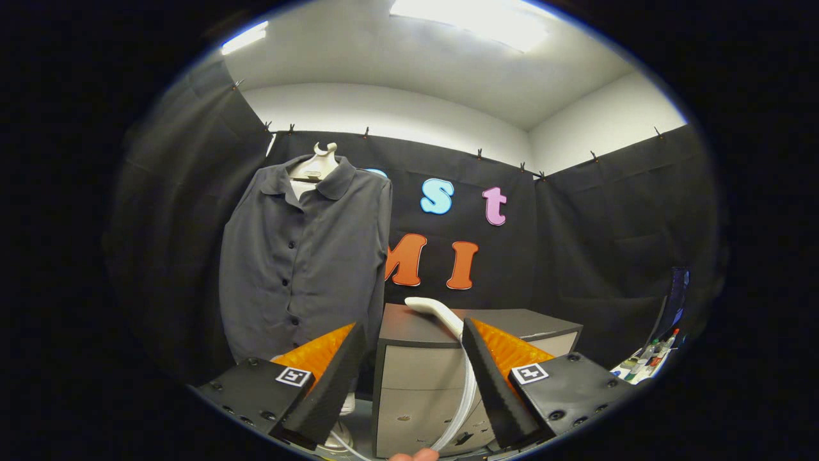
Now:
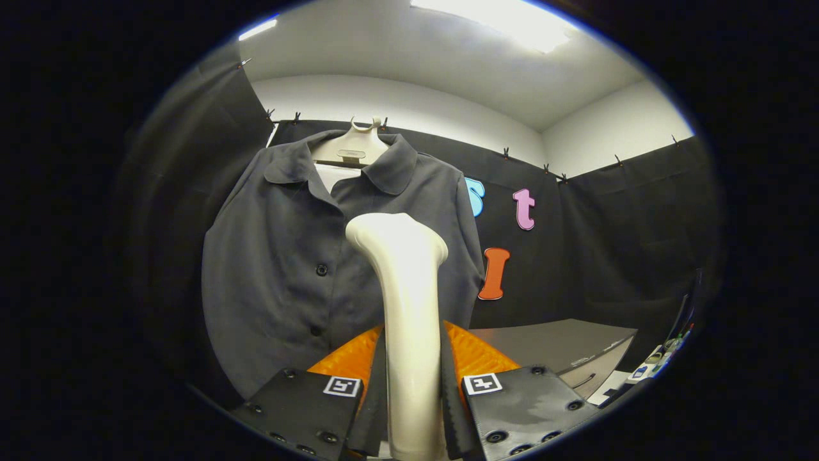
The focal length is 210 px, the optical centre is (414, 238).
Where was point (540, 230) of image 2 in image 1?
[512, 226]
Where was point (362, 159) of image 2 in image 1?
[319, 176]
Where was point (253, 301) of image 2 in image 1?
[251, 264]
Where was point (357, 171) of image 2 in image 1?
[314, 186]
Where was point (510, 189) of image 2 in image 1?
[480, 188]
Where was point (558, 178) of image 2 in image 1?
[535, 176]
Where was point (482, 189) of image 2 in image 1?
[452, 188]
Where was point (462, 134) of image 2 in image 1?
[446, 136]
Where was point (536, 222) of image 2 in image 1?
[507, 218]
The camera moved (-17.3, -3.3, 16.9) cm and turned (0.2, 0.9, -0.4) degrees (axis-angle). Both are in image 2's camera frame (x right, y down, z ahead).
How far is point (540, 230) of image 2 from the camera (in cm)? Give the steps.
Same point in image 1: (512, 226)
Lens distortion: too large to triangulate
Depth by eye ≈ 124.0 cm
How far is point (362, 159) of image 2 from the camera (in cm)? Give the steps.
Same point in image 1: (319, 176)
Lens distortion: too large to triangulate
Depth by eye ≈ 33.4 cm
